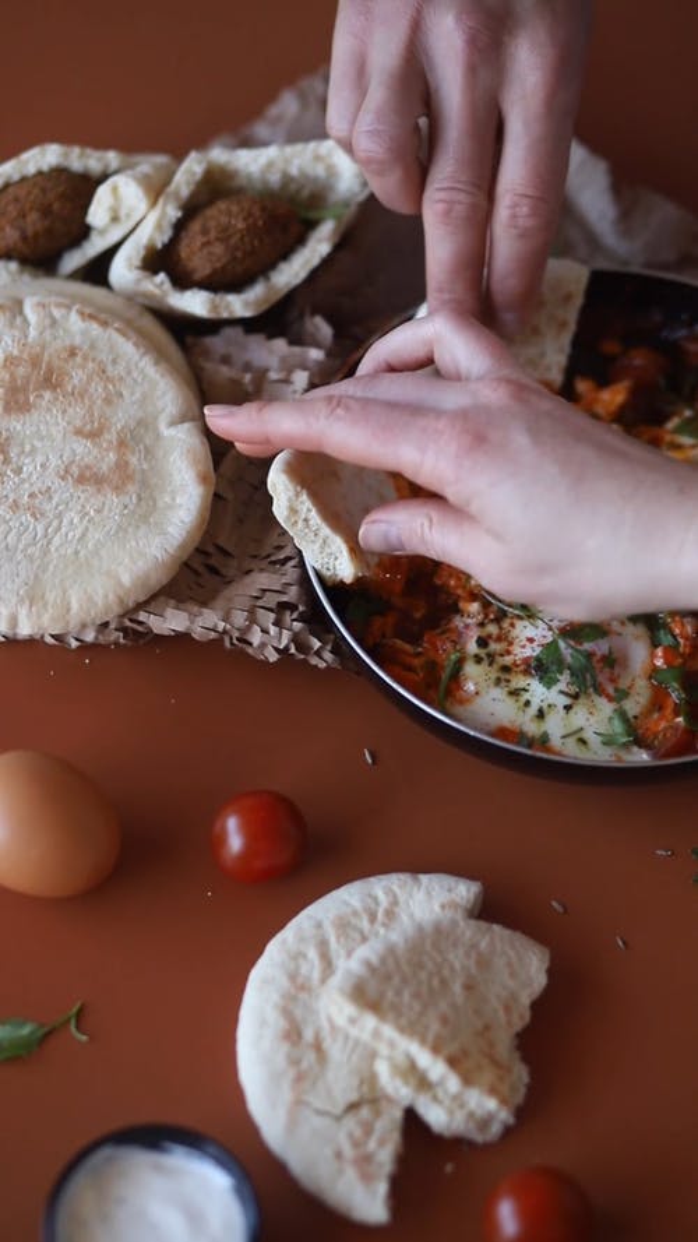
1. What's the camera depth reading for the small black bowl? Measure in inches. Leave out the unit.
25.0
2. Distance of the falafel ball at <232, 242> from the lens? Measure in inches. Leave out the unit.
33.1
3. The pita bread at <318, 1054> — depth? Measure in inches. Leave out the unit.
26.2
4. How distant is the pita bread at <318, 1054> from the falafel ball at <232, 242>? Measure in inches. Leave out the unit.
14.1
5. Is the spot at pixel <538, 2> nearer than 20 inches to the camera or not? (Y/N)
N
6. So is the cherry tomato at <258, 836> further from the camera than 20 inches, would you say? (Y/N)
Y
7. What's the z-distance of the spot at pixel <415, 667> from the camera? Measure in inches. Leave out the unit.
29.9
